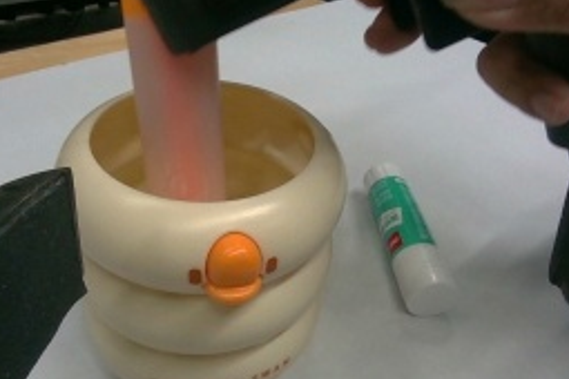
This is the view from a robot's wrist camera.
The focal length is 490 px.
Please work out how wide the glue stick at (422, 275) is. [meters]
~0.025 metres
